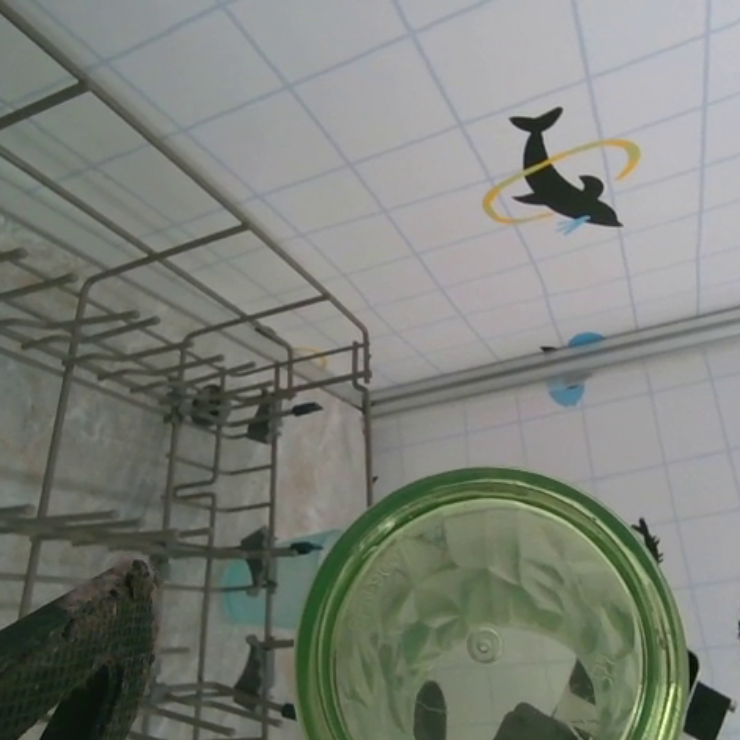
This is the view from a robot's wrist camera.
Prompt: What is the depth gap between the gripper fingertips and the dish rack seen at 135,338, along the approach direction only?
Response: 36.0 cm

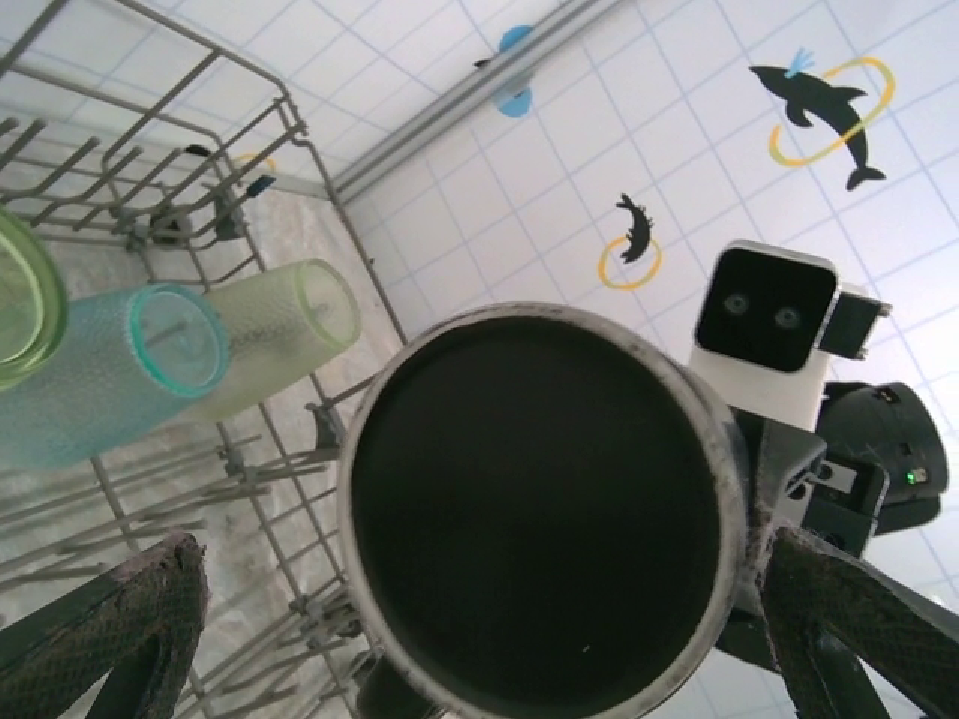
Prompt: What is the depth gap between the gripper fingertips and the teal tumbler seen at 141,352, along the approach direction only?
Response: 14.6 cm

